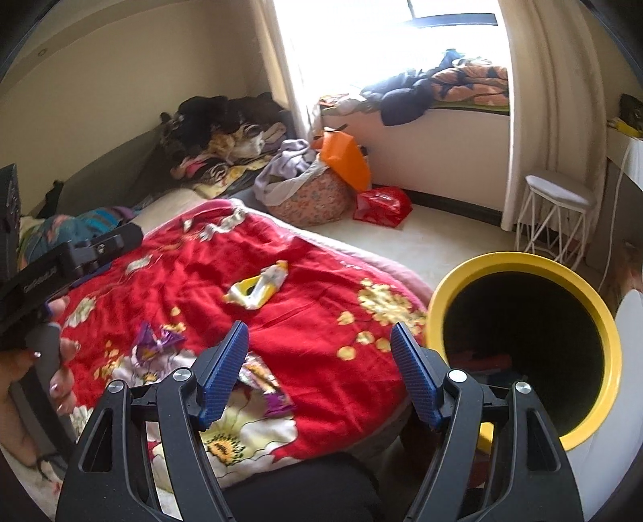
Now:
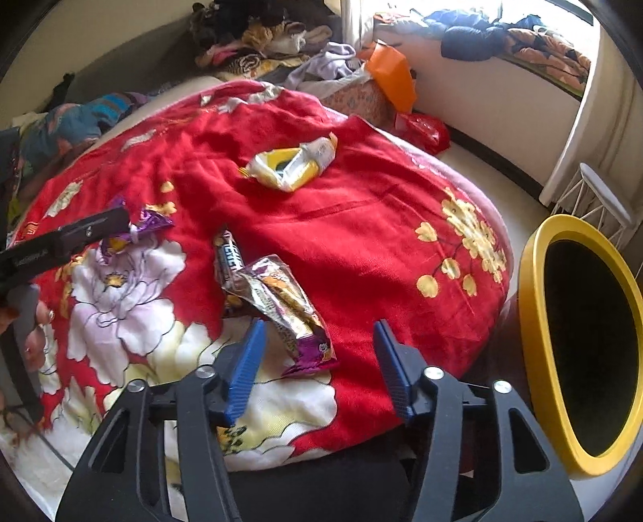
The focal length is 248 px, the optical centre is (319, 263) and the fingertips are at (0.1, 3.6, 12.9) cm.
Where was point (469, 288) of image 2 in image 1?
[383, 347]
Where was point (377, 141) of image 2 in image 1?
[314, 254]
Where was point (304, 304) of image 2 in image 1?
[270, 376]
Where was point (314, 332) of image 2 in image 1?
[275, 390]
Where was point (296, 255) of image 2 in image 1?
[263, 350]
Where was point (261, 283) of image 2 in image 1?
[244, 368]
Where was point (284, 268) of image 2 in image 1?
[257, 358]
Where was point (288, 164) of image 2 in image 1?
[254, 288]
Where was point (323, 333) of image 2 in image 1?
[280, 390]
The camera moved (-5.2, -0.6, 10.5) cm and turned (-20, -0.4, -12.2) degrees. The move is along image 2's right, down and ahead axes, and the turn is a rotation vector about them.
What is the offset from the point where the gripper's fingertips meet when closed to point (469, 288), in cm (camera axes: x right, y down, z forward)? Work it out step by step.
Same point in image 1: (383, 347)
Lens distortion: too large to triangulate
Estimated depth ≈ 15.7 cm
Right of the camera ≈ 11.0 cm
Down from the camera ≈ 1.8 cm
From the fingertips = (right, down, depth) - fingertips = (11.0, 1.8, 15.7) - (0.1, 3.6, 12.9) = (10.9, -1.8, 2.8) cm
Between the fingers? no
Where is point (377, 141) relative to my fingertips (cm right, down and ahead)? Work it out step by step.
Same point in image 1: (314, 254)
Lens distortion: too large to triangulate
Estimated depth ≈ 24.8 cm
Right of the camera ≈ 6.5 cm
Down from the camera ≈ -13.7 cm
From the fingertips = (right, down, depth) - fingertips = (6.5, -13.7, 24.8) - (0.1, 3.6, 12.9) = (6.4, -17.3, 11.9) cm
Between the fingers? no
